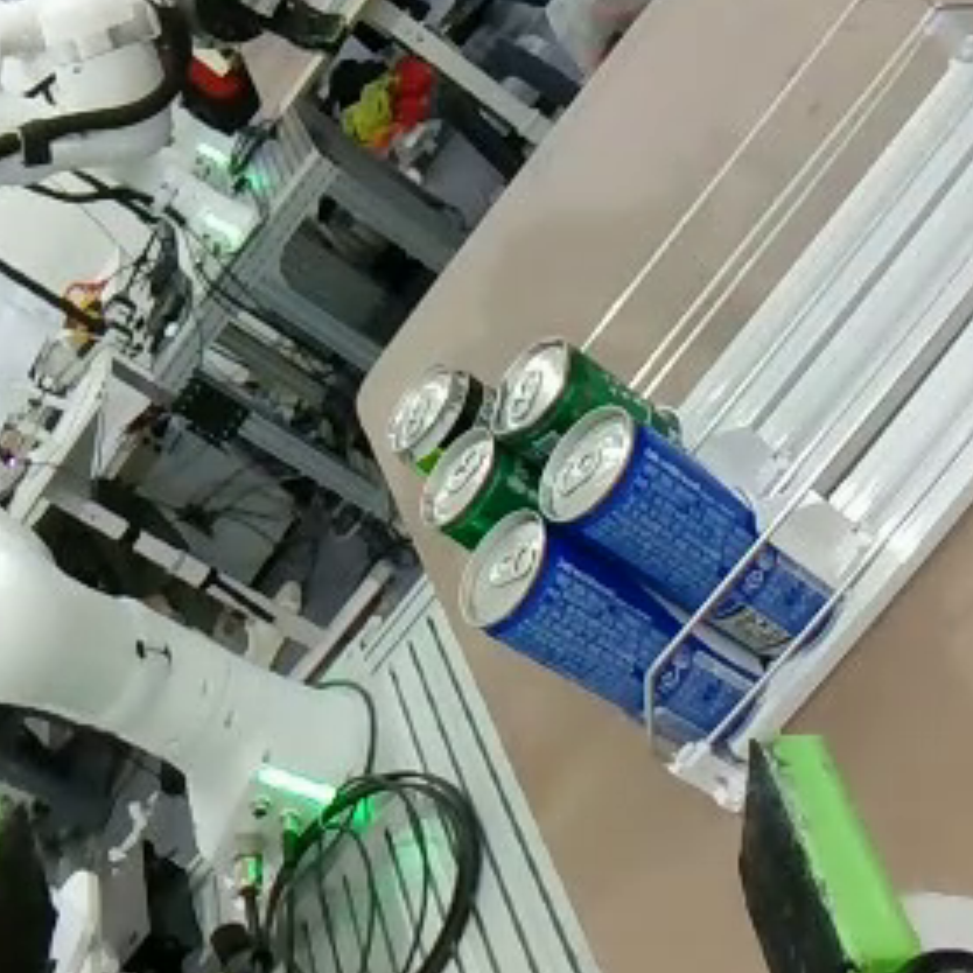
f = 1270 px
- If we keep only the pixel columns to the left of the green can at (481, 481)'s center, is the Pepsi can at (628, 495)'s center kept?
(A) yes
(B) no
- (B)
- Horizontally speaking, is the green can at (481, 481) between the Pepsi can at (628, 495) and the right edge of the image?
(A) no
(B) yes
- (A)
